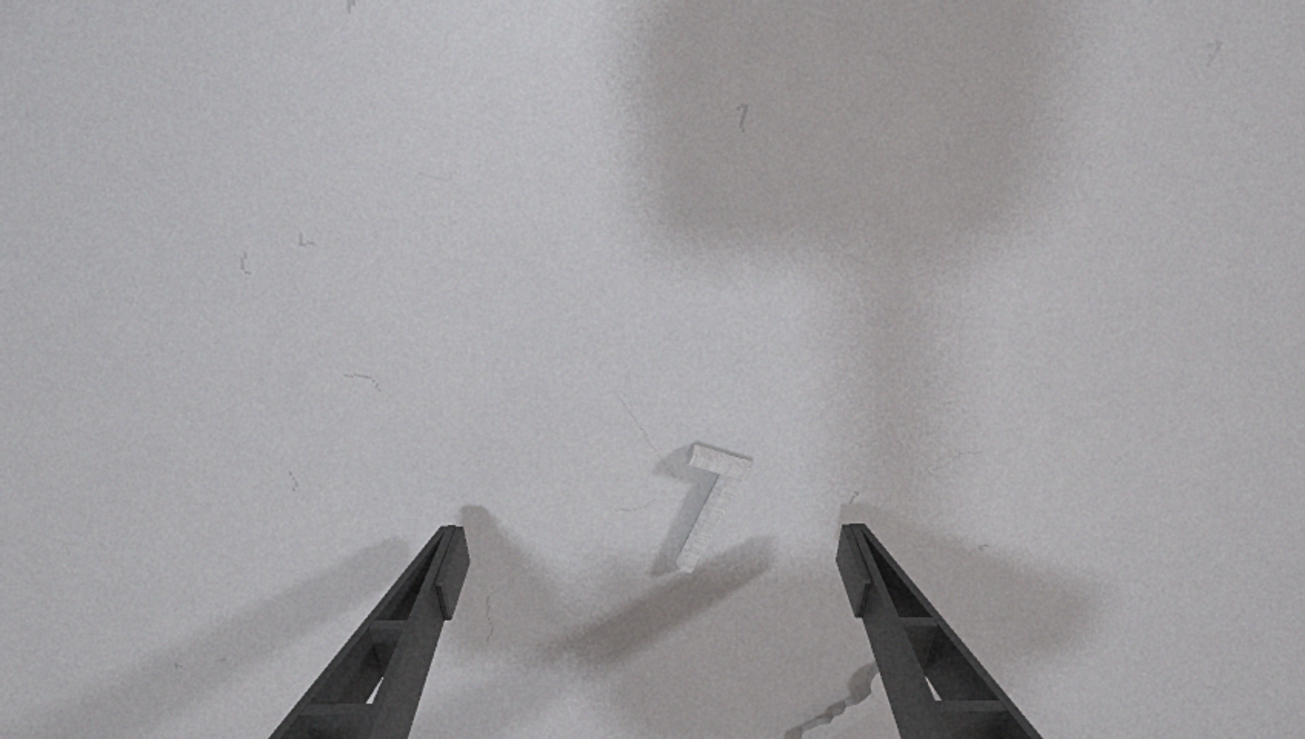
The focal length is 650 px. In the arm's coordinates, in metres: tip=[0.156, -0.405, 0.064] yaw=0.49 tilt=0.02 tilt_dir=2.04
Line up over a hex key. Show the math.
Hex key: pixel (716, 501)
Going straight down, the gripper lands at: (652, 513)
Offset right in the image ≈ 0.015 m
Offset up in the image ≈ 0.008 m
Image right, in the arm's axes = (cos(yaw), sin(yaw)) = (cos(0.49), sin(0.49)) = (0.882, 0.471)
Image up, in the arm's axes = (-sin(yaw), cos(yaw)) = (-0.471, 0.882)
Move = offset right × image right + offset up × image up = 0.015 × (0.882, 0.471) + 0.008 × (-0.471, 0.882) = (0.009, 0.014) m
Goal = tip + move = (0.156, -0.405) + (0.009, 0.014) = (0.165, -0.391) m
Distance to move = √(0.009² + 0.014²) = 0.017 m
Lined up before the move (within 0.02 m)? 0.017 < 0.02, so yes
